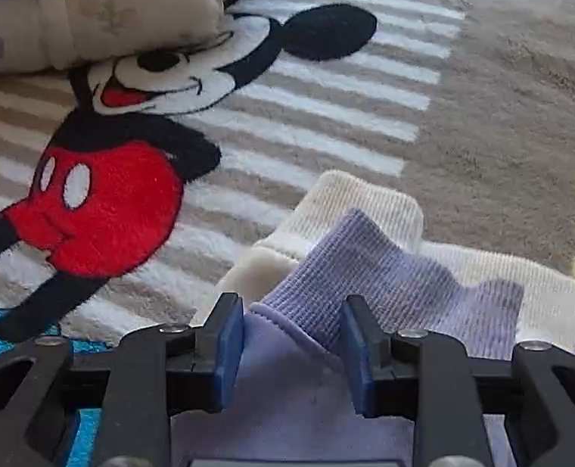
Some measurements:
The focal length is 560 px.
**Of the spot at pixel x=551, y=116 and the spot at pixel x=51, y=261, which sits deeper in the scene?
1: the spot at pixel x=551, y=116
2: the spot at pixel x=51, y=261**
1: the spot at pixel x=551, y=116

**What's the camera's distance to the spot at pixel x=355, y=146?
1: 18.6 inches
2: 10.0 inches**
2: 10.0 inches

**Quick one: depth of the spot at pixel x=374, y=144?
1: 23.7 inches
2: 15.4 inches
3: 36.5 inches
4: 10.0 inches**
4: 10.0 inches

**Measure how far the spot at pixel x=523, y=144 and the spot at pixel x=355, y=146 are from each other.
1: 5.2 inches
2: 2.0 inches
3: 3.2 inches**
3: 3.2 inches

**i need the depth for the spot at pixel x=418, y=87
1: 6.4 inches
2: 11.0 inches
3: 32.1 inches
4: 18.8 inches**
2: 11.0 inches

